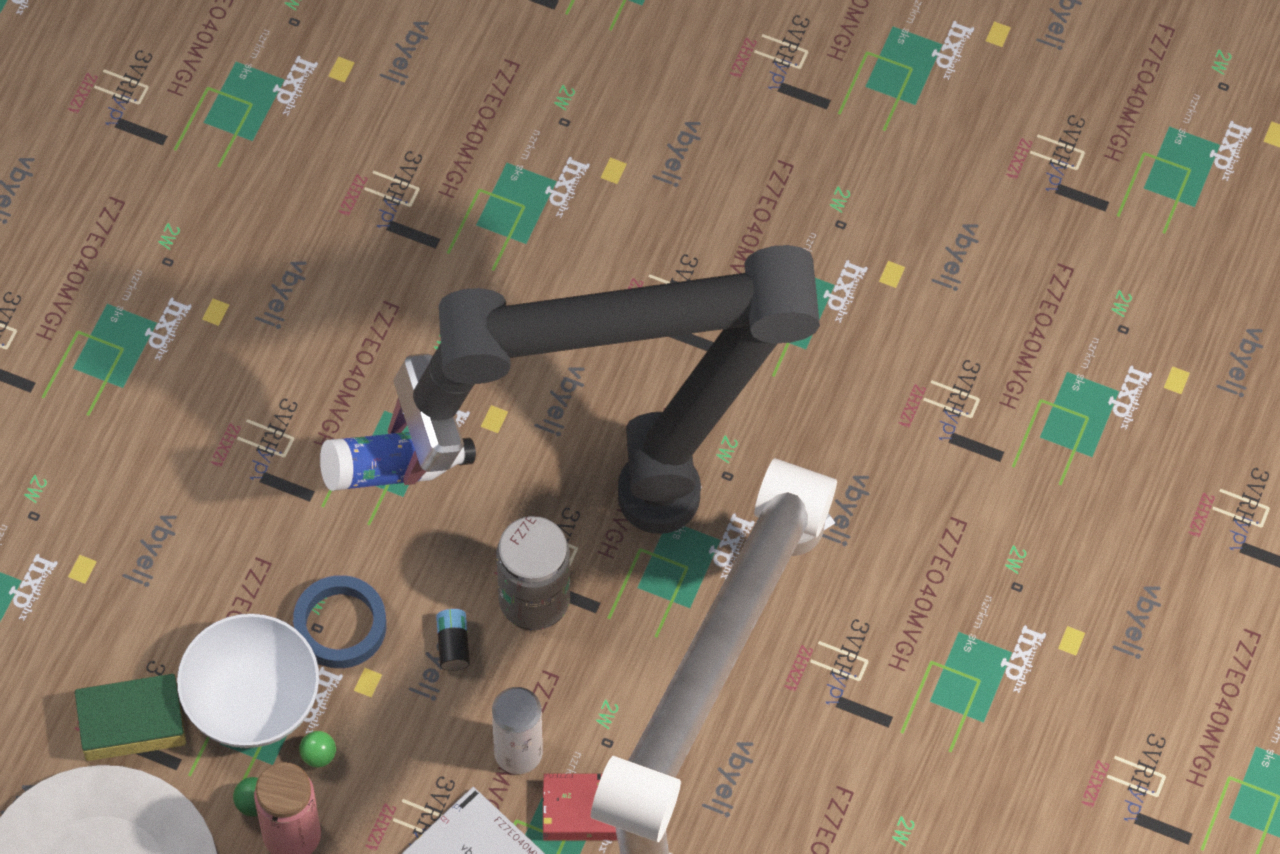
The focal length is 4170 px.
Q1. From the camera, how far is the bowl seen at x=248, y=680?
A1. 15.1 ft

Q2. Does the gap between the lens and point x=646, y=756 exceed 7 ft?
A2. Yes

Q3. Does the box seen at x=572, y=809 sit beyond the 20 ft mark from the camera?
A3. No

Q4. How far from the camera would you say the battery seen at x=453, y=639 is?
A4. 15.1 ft

Q5. Checking: how far is the jar seen at x=533, y=573 from my camera right now?
A5. 14.8 ft

Q6. What's the 3D distance the battery seen at x=453, y=639 to the jar seen at x=533, y=573?
A6. 0.5 ft

Q7. How far away does point x=154, y=789 sit from the point where this was shot?
A7. 14.9 ft

